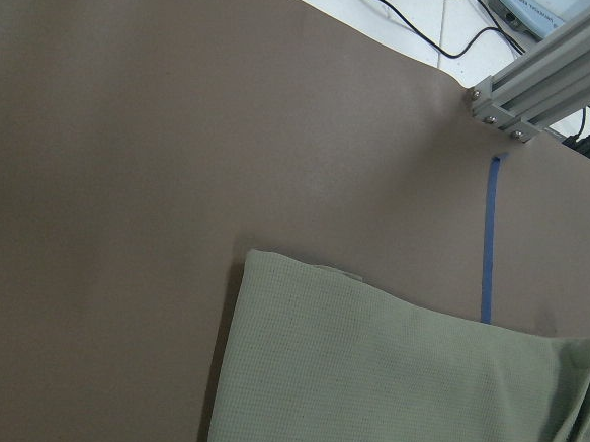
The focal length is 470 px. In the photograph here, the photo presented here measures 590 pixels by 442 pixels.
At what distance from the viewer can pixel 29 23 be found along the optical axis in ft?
0.923

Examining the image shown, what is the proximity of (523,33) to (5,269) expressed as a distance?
2.356 ft

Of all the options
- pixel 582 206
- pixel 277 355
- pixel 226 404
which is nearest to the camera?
pixel 226 404

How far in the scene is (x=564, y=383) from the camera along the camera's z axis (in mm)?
370

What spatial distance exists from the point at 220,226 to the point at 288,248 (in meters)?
0.048

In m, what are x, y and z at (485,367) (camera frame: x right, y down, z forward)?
(0.140, 0.108, 0.343)

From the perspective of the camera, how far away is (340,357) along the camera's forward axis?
0.298 m

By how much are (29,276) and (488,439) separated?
30.9cm

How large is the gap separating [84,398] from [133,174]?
124 mm

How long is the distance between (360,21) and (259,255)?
15.04 inches

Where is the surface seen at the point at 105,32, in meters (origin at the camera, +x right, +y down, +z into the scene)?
(-0.119, -0.119, 0.300)

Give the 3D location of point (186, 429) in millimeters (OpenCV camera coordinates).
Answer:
(-58, 111, 251)

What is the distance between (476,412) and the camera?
12.90 inches

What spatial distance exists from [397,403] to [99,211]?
0.219m

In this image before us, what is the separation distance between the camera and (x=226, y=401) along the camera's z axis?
261 mm

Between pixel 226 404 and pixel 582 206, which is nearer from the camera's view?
pixel 226 404

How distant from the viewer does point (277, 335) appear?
0.282 meters

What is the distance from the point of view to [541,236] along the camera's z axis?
415 mm

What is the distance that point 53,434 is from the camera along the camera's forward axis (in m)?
0.226

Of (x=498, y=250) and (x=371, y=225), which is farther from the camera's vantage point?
(x=498, y=250)

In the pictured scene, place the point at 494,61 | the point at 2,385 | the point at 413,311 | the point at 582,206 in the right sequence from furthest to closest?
the point at 494,61 > the point at 582,206 > the point at 413,311 > the point at 2,385

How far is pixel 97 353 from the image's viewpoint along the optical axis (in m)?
0.245

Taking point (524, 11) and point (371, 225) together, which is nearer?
point (371, 225)
